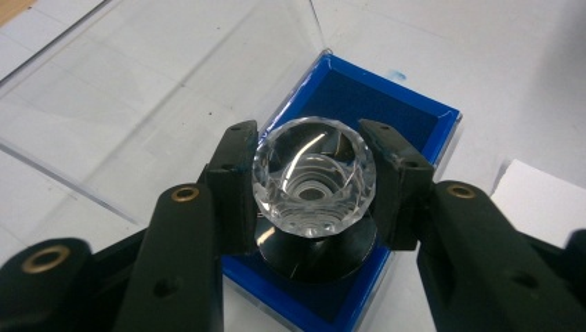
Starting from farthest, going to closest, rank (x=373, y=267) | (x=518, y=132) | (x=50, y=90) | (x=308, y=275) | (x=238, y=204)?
(x=50, y=90)
(x=518, y=132)
(x=373, y=267)
(x=308, y=275)
(x=238, y=204)

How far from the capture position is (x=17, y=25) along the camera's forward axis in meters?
0.221

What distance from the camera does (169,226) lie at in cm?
6.6

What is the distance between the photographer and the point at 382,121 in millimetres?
160

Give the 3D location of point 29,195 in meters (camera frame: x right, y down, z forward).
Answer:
(-0.146, 0.016, 0.164)

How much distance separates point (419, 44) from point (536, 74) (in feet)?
0.241

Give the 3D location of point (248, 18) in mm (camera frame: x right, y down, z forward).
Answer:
(-33, -107, 216)

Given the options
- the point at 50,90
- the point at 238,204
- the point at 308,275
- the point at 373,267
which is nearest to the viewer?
the point at 238,204

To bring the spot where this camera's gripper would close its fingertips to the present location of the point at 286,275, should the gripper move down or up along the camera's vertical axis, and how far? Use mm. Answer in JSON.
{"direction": "down", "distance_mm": 43}

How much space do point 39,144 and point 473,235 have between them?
224 millimetres

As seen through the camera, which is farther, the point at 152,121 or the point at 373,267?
the point at 152,121

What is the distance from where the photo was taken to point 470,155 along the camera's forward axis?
165mm

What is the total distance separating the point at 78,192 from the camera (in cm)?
16.4

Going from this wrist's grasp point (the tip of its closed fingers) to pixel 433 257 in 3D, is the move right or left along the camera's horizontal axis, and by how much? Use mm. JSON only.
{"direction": "right", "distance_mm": 30}

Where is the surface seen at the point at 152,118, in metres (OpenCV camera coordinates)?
(-0.086, -0.030, 0.183)

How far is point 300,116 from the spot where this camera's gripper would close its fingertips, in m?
0.057

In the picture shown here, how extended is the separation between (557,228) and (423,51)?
0.126 metres

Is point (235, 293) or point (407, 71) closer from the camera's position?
point (235, 293)

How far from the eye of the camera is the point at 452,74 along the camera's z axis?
0.189 metres

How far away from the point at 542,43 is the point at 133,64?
273mm

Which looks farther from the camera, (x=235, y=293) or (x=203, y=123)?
(x=203, y=123)

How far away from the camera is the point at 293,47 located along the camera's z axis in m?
0.203

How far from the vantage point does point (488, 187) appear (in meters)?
0.157

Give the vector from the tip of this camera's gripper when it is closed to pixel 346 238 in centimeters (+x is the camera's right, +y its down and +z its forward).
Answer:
(1.4, 3.1, 0.1)

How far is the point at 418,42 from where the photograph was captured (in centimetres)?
20.1

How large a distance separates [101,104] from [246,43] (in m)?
0.102

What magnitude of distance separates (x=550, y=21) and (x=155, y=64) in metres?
0.271
